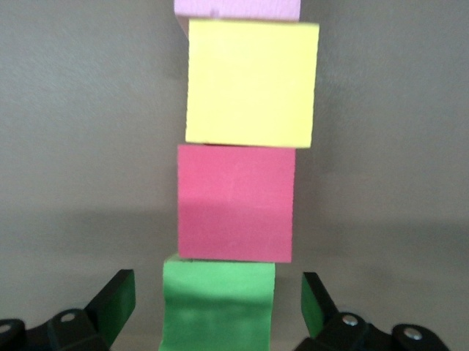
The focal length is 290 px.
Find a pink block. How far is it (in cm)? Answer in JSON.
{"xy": [235, 190], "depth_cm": 13.6}
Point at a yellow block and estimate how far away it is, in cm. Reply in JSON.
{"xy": [253, 69], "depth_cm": 12.7}
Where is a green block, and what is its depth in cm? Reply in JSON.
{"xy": [218, 301], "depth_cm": 14.2}
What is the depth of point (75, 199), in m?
0.206
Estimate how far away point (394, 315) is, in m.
0.200
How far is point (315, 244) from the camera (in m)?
0.198
